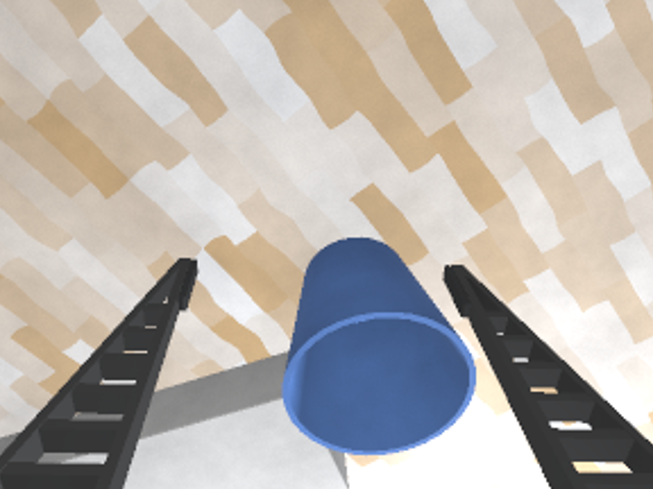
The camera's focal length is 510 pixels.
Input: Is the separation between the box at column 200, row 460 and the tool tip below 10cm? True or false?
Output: False.
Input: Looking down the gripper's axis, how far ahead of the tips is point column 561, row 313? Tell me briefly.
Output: About 14cm along the axis.
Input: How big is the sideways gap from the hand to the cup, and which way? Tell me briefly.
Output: Estimate: 4cm right.
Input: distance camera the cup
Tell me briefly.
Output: 29cm or so.
